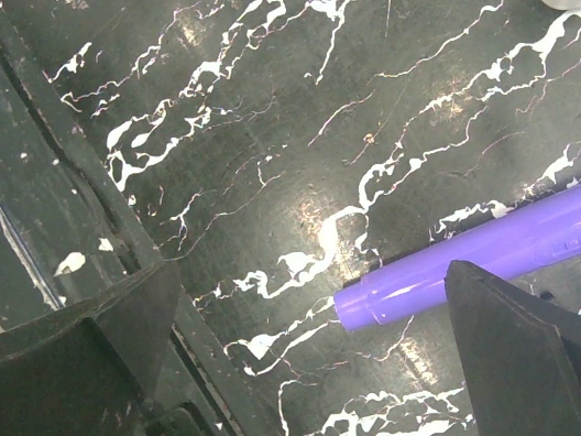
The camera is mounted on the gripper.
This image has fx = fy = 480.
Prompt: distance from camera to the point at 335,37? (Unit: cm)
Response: 29.4 centimeters

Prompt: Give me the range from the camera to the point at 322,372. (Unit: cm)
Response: 31.0 centimeters

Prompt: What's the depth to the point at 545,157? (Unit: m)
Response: 0.263 meters

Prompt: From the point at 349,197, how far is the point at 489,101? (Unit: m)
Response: 0.100 meters

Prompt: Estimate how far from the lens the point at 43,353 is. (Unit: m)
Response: 0.081 meters

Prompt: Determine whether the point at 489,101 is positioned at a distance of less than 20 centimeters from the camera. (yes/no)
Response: no

